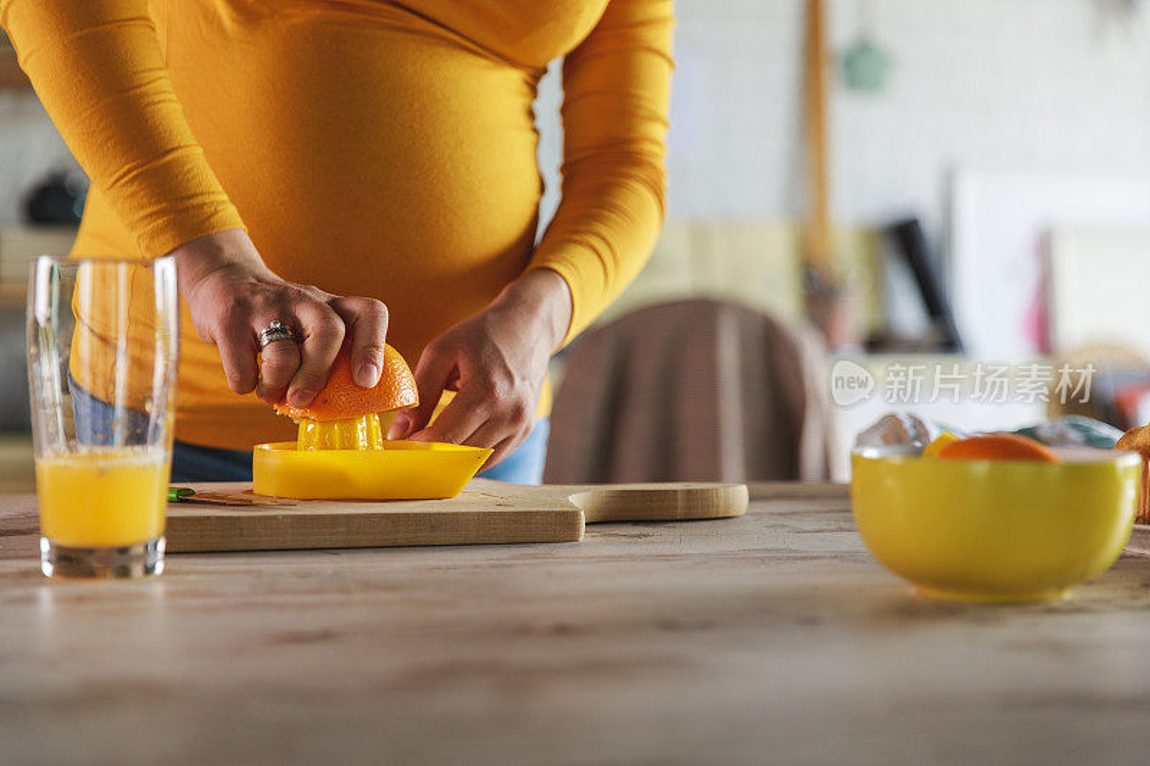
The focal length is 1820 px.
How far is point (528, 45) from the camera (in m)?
1.421
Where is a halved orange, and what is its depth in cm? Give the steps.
Position in the image: (355, 395)
Opposite edges: (276, 411), (414, 377)
Apparent size = √((414 − 276)² + (411 − 377)²) = 142 px
Real size ≈ 9.0 cm
Distance from the camera = focal length × real size ÷ apparent size = 1820 × 9.0 ÷ 142 = 115.4 cm
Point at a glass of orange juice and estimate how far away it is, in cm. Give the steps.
Position in the image: (102, 411)
Opposite edges: (102, 259), (102, 575)
Apparent size = 575 − 259 = 316 px
Real size ≈ 15.6 cm
Distance from the camera = focal length × real size ÷ apparent size = 1820 × 15.6 ÷ 316 = 89.8 cm
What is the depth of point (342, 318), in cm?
113.7
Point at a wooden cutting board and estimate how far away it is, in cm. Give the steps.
Position in the image: (440, 518)
Opposite edges: (164, 535), (746, 500)
Apparent size = √((746 − 164)² + (535 − 500)²) = 583 px
Real size ≈ 33.2 cm
Distance from the camera = focal length × real size ÷ apparent size = 1820 × 33.2 ÷ 583 = 103.6 cm
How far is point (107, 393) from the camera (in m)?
0.895
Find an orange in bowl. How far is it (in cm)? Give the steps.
Position in the image: (996, 449)
Opposite edges: (937, 449), (1061, 459)
Apparent size = √((1061 − 937)² + (459 − 449)²) = 124 px
Real size ≈ 5.8 cm
Distance from the camera = focal length × real size ÷ apparent size = 1820 × 5.8 ÷ 124 = 85.1 cm
